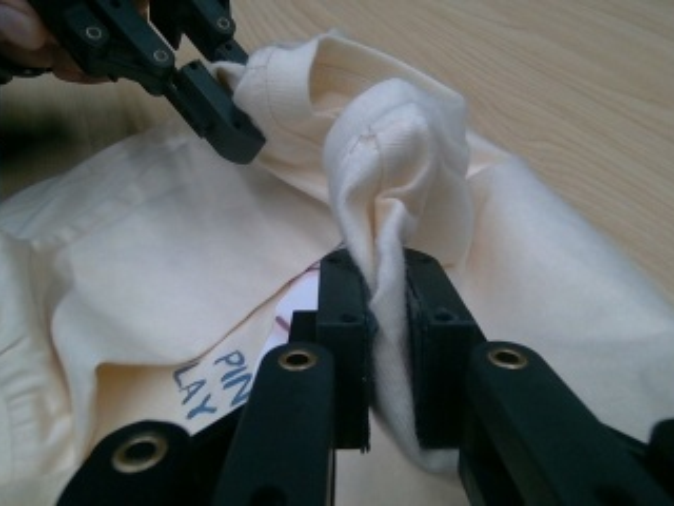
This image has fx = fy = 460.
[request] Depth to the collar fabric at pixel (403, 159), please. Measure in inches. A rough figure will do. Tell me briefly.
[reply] The camera is separated from the collar fabric at pixel (403, 159) by 4 inches.
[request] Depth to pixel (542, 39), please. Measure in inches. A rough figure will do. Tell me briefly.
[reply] The camera is separated from pixel (542, 39) by 12 inches.
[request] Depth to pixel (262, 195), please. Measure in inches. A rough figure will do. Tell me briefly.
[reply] The camera is separated from pixel (262, 195) by 9 inches.
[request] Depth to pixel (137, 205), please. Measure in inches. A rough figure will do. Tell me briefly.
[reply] The camera is separated from pixel (137, 205) by 10 inches.
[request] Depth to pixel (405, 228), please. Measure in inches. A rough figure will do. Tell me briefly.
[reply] The camera is separated from pixel (405, 228) by 4 inches.
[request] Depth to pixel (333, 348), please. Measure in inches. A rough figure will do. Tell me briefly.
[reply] The camera is separated from pixel (333, 348) by 3 inches.
